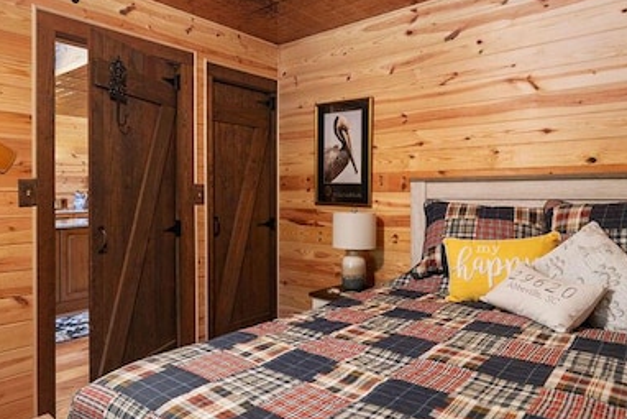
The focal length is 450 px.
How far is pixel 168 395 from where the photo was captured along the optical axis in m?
1.07

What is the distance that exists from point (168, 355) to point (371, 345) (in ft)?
2.01

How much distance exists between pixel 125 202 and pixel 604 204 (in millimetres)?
2525

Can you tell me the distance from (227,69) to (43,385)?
7.54 feet

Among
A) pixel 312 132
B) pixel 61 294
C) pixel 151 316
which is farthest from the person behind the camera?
pixel 61 294

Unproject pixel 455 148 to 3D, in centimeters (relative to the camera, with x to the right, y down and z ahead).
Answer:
(89, -39, 281)

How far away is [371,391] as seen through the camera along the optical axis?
1.09 m

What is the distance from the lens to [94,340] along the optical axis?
8.16 feet

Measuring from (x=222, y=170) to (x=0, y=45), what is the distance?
60.2 inches

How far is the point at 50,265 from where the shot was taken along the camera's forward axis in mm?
2346

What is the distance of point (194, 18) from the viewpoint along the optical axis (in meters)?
3.03

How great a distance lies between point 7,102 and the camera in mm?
2173

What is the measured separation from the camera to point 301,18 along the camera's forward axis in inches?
123

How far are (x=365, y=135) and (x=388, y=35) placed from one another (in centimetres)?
70

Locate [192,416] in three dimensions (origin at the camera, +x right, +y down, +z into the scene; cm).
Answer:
(-26, 45, 98)

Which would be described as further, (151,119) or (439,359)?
(151,119)

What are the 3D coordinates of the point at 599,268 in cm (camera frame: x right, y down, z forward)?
(107, 22, 169)

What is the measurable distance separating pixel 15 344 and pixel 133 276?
674 millimetres

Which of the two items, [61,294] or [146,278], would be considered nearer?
[146,278]

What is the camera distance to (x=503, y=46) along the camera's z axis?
8.57ft

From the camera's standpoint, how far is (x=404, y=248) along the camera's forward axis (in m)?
3.05

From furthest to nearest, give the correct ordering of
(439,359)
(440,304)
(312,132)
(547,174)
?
1. (312,132)
2. (547,174)
3. (440,304)
4. (439,359)

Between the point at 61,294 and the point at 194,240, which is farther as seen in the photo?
the point at 61,294
